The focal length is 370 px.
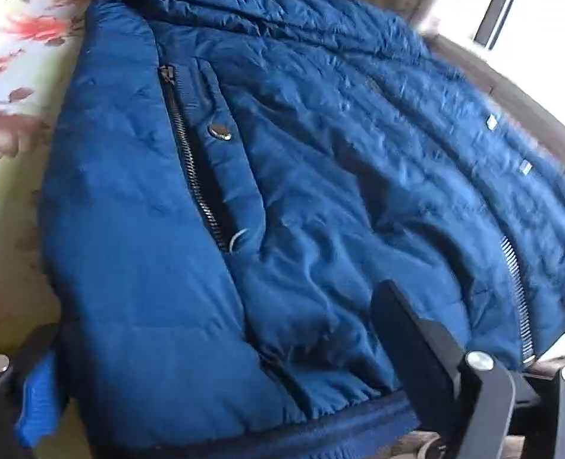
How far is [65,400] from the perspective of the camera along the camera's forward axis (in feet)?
0.265

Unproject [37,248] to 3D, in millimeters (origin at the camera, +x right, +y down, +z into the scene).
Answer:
(-95, 10, 121)

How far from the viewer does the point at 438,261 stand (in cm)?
16.5

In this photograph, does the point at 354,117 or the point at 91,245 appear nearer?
the point at 91,245

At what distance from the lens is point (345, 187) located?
0.597 ft

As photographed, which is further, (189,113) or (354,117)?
(354,117)

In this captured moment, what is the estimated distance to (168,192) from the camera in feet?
0.478

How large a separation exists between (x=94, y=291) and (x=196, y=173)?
3.04 inches

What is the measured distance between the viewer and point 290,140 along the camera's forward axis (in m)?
0.197

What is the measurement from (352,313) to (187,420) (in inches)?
2.84

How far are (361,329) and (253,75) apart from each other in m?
0.182

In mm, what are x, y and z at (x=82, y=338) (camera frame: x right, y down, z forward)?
(-54, 32, 89)

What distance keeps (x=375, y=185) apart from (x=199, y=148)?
0.092 m

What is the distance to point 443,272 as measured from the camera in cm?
16.4

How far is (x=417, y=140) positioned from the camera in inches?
9.79

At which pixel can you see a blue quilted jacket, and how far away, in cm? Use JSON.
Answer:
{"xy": [301, 156], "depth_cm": 19.2}

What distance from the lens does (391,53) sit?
412 mm

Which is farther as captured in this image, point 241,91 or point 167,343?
point 241,91
